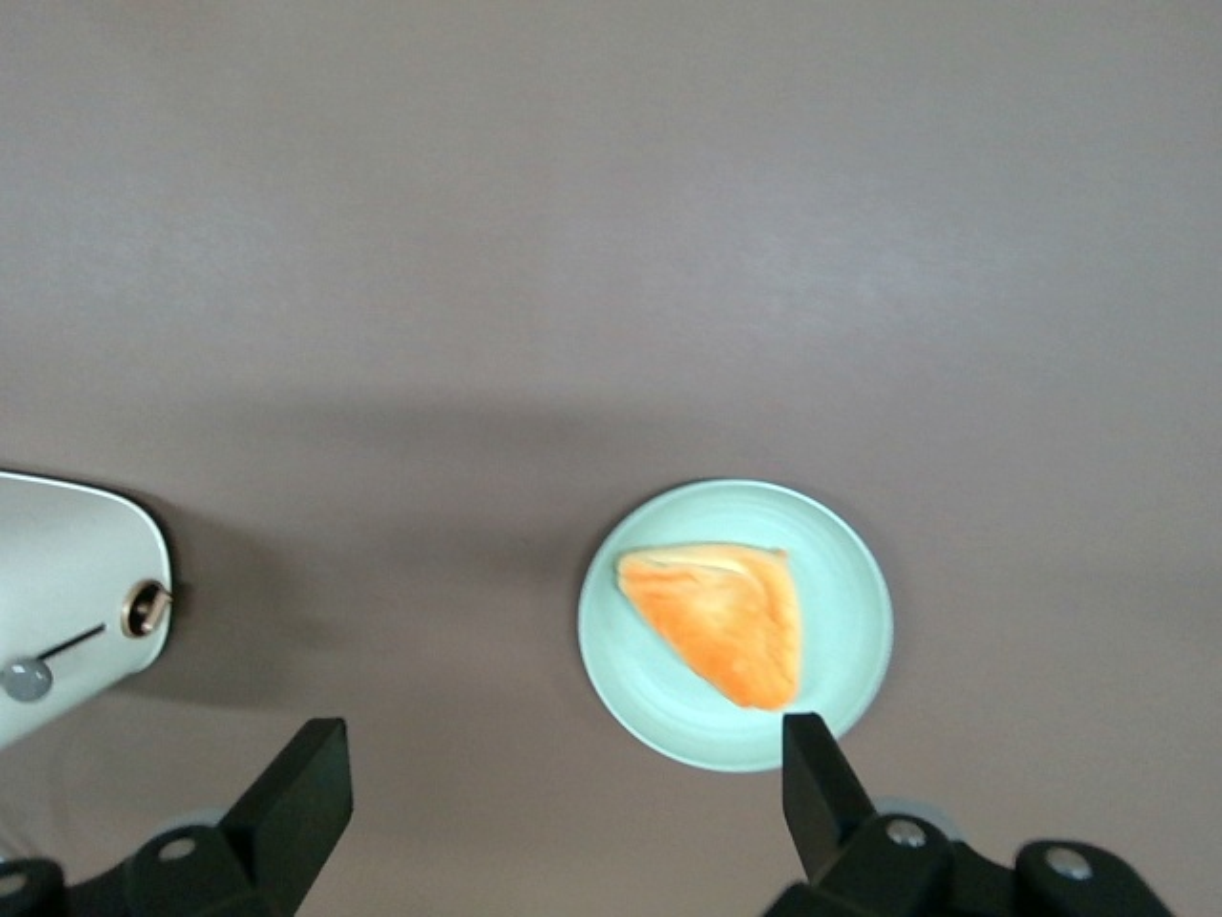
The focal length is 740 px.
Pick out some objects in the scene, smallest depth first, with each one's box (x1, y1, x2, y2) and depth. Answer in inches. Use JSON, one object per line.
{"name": "orange bread slice", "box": [617, 544, 800, 711], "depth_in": 18.0}
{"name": "light blue plate", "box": [579, 480, 894, 772], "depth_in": 19.1}

